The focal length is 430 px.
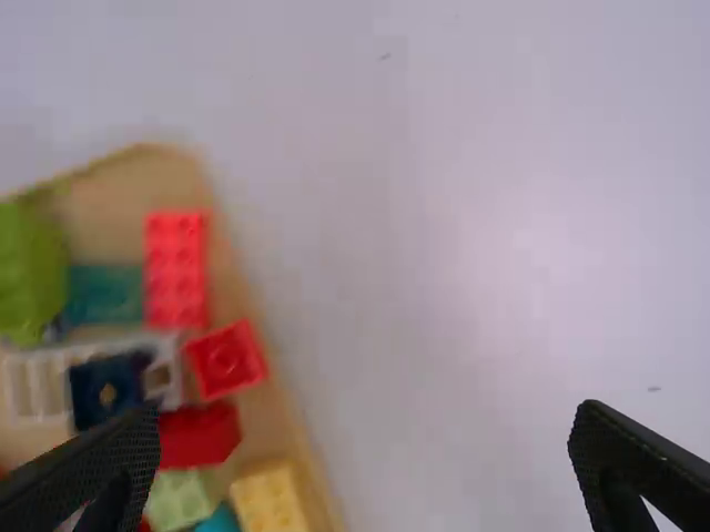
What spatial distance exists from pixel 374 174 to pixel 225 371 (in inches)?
5.09

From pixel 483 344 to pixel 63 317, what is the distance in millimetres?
222

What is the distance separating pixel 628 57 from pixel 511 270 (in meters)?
0.129

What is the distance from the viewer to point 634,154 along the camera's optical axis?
0.751ft

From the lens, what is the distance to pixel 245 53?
0.238 meters

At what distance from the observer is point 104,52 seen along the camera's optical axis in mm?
242

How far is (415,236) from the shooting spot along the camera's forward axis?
0.236 meters

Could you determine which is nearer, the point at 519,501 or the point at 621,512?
the point at 621,512

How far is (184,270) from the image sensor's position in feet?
0.750

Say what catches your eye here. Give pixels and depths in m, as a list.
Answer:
- red block [176,268]: 0.229 m
- yellow block [269,501]: 0.221 m

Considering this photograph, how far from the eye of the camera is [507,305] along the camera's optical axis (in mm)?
234

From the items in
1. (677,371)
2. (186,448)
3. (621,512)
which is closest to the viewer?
(621,512)

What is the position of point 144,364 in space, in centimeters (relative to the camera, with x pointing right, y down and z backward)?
(-10.9, 4.7, -21.4)

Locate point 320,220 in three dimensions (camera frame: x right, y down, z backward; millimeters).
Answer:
(-24, -28, -238)

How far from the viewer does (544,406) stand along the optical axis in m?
0.235

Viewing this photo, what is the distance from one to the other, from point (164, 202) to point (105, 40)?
0.323 ft

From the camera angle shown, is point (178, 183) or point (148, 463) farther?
point (178, 183)

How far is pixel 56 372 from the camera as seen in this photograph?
0.732 ft
